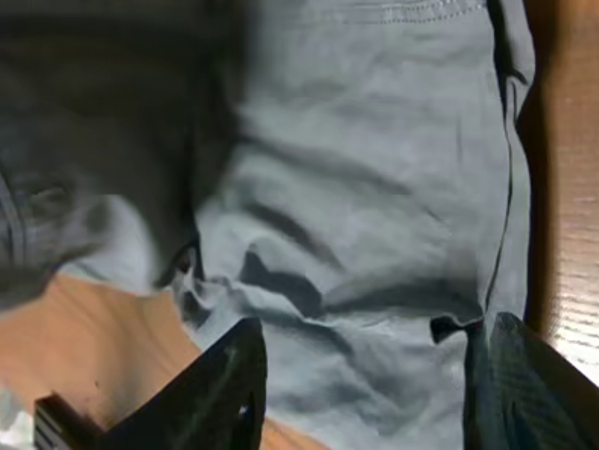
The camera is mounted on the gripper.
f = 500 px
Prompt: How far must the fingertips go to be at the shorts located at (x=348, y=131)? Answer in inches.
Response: Roughly 8 in

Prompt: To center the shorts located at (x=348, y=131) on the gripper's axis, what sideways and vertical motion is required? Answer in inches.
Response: 1 in to the left and 1 in down

